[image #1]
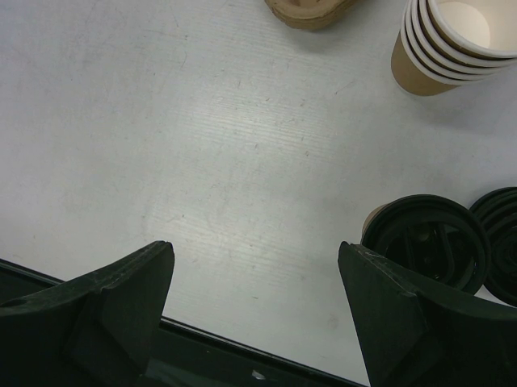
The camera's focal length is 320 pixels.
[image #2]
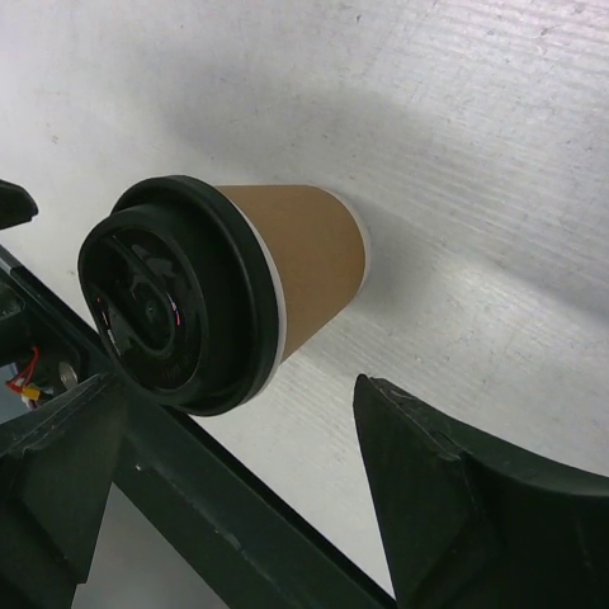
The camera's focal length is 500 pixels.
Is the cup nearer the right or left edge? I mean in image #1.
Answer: Right.
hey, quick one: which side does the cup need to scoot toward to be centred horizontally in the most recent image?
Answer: Right.
